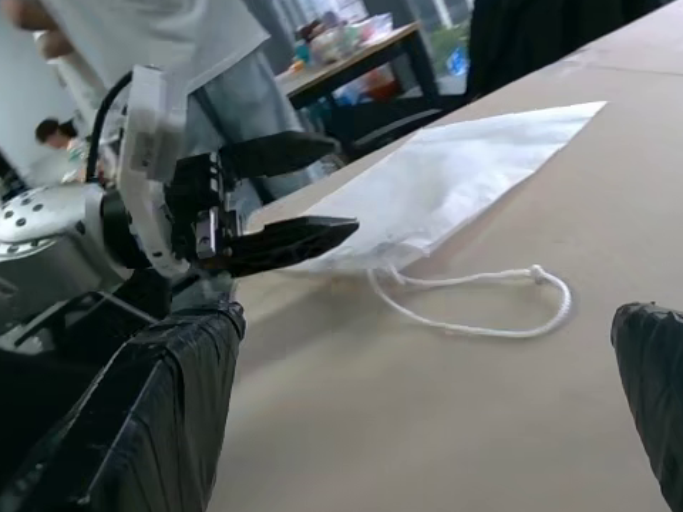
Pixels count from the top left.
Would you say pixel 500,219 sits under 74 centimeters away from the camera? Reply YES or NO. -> YES
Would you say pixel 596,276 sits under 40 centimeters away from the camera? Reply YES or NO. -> YES
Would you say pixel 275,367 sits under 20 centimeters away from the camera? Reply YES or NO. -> NO
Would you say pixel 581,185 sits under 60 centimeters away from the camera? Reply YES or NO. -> YES
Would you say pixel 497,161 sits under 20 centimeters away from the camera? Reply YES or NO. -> NO
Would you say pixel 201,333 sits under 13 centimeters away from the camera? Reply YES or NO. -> YES
